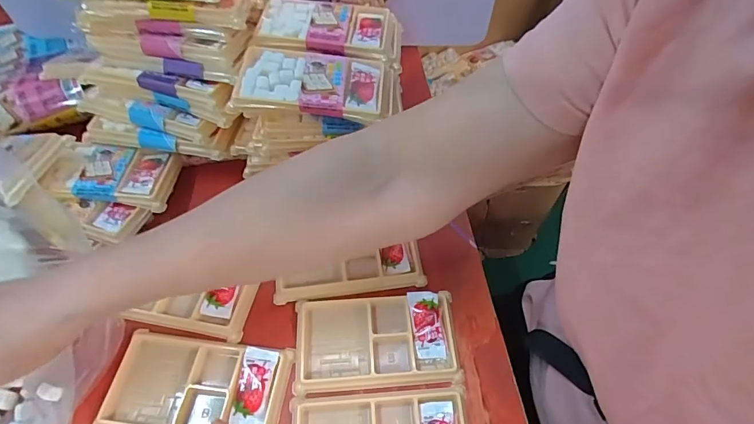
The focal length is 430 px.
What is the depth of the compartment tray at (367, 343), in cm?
36.5
